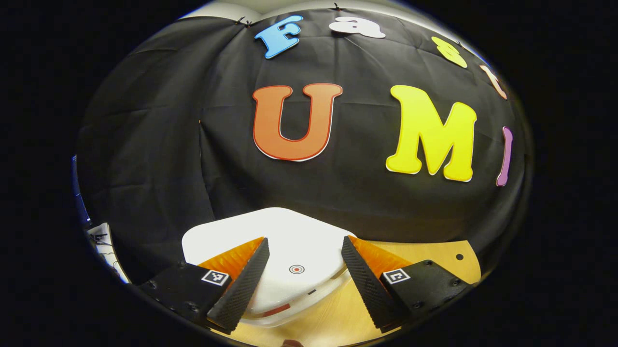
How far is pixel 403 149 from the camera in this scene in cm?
36.9

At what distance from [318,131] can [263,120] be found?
0.635ft

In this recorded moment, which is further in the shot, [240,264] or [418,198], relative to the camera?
[418,198]

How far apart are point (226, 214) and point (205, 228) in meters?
0.512

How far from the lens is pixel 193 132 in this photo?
471 millimetres

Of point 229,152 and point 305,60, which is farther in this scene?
point 229,152

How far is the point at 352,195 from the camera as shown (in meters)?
0.457

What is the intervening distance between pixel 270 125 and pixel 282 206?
325 millimetres

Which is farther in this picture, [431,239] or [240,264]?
[431,239]

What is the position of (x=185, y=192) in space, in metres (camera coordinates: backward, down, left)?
(-0.487, 0.071, 0.509)

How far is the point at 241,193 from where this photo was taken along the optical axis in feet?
1.906

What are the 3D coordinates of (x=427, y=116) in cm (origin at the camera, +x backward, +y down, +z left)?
(-31.4, -19.9, -34.3)

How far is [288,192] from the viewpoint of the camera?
51.6 cm

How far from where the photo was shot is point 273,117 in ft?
1.508

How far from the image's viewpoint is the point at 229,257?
0.099m

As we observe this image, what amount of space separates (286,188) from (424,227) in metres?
0.525

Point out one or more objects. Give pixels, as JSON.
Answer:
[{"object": "lid", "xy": [270, 241]}, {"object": "short red strip", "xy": [276, 310]}]

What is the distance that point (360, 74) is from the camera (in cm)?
35.5
